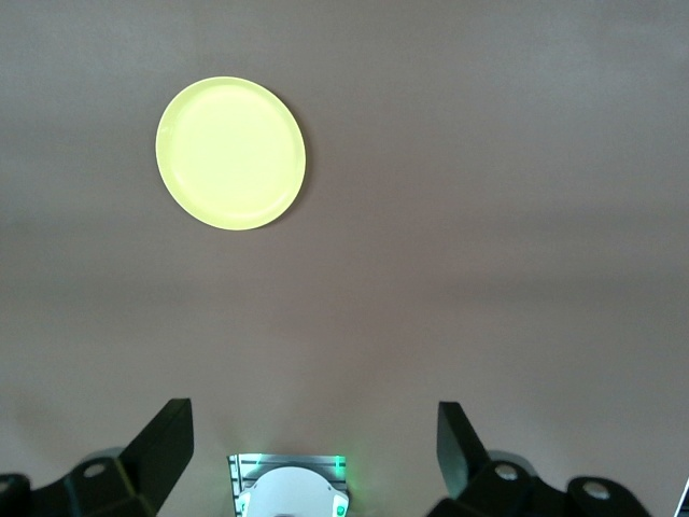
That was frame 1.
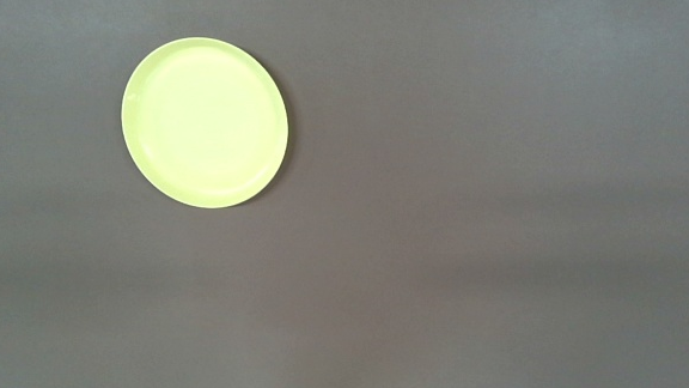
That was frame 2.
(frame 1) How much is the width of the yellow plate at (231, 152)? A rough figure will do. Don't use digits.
Nineteen centimetres.

